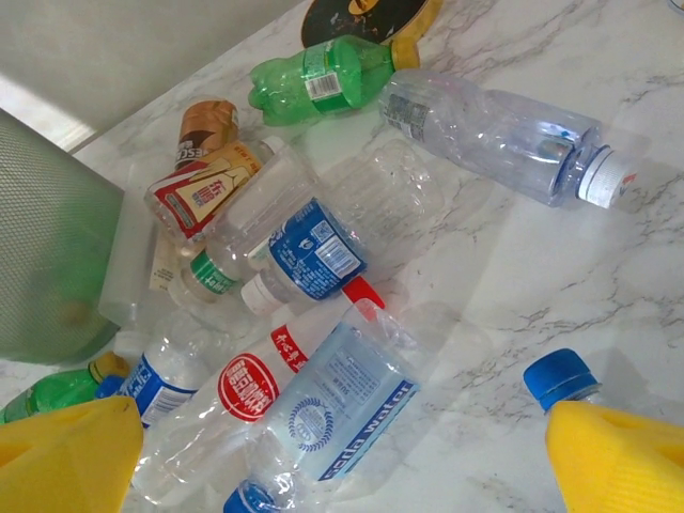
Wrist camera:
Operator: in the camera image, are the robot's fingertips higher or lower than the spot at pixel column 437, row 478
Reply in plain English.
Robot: The robot's fingertips are higher in the camera image.
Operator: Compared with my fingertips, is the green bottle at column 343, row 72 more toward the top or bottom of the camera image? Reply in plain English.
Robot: The green bottle at column 343, row 72 is nearer the top of the camera image than the fingertips.
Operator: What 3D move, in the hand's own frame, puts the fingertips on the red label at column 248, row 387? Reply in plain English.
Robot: The hand-frame displacement from the fingertips to the red label at column 248, row 387 is 63 millimeters left, 118 millimeters down and 144 millimeters forward.
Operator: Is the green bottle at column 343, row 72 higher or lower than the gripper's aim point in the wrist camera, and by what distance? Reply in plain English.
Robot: In the gripper frame, the green bottle at column 343, row 72's up/down displacement from the approach line is 69 millimeters up.
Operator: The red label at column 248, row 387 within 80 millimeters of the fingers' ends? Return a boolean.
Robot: false
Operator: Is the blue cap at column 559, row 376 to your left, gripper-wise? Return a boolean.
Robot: false
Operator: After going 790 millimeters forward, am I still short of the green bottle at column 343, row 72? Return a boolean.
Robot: false
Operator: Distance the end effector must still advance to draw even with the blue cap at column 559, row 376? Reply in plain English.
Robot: Looking down the gripper's axis, the fingertips are behind the blue cap at column 559, row 376 by 95 millimeters.
